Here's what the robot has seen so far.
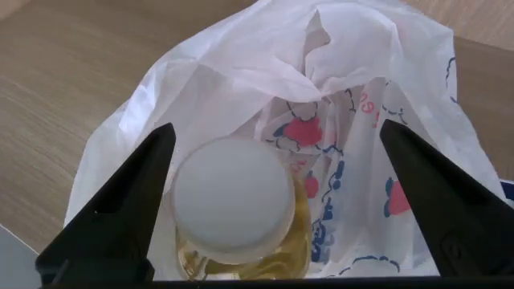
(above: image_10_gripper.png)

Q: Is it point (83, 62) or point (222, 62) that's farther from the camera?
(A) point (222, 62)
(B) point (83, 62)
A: (B) point (83, 62)
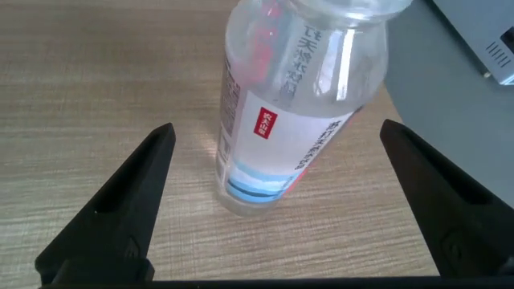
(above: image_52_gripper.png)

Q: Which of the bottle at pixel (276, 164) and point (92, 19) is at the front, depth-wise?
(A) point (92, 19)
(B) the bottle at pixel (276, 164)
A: (B) the bottle at pixel (276, 164)
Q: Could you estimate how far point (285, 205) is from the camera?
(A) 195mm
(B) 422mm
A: (A) 195mm
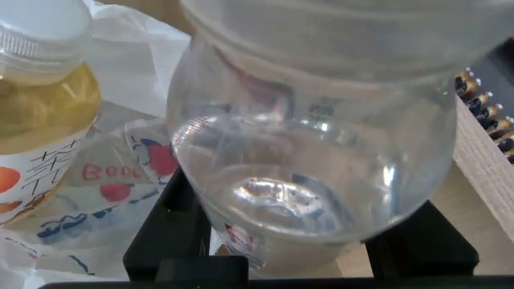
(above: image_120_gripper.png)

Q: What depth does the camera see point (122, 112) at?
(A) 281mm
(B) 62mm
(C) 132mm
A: (A) 281mm
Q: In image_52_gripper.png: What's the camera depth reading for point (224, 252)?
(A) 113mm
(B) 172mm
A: (B) 172mm
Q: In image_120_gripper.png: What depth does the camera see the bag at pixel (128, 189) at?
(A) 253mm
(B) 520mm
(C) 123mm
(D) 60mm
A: (A) 253mm
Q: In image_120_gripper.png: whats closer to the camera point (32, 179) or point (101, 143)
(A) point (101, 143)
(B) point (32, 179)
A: (B) point (32, 179)
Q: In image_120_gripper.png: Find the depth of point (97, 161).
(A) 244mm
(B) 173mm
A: (A) 244mm
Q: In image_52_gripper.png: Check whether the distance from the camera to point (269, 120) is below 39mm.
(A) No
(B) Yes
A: (A) No
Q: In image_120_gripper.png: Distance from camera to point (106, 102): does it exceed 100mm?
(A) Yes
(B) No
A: (A) Yes
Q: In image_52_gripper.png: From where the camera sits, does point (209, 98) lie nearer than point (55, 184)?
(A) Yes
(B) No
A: (B) No
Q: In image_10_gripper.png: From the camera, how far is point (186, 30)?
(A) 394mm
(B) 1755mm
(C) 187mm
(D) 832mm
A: (A) 394mm
